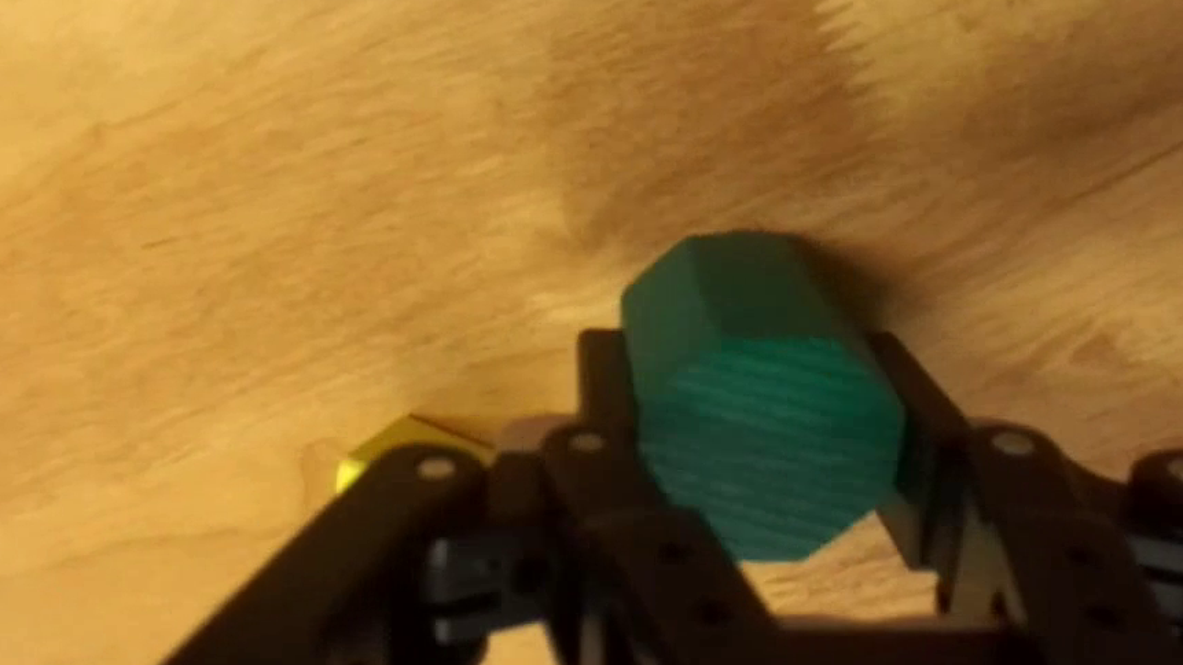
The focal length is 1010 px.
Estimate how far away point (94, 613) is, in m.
0.28
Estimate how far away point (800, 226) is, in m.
0.17
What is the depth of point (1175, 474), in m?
0.12
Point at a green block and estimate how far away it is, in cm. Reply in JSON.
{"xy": [768, 406], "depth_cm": 14.0}
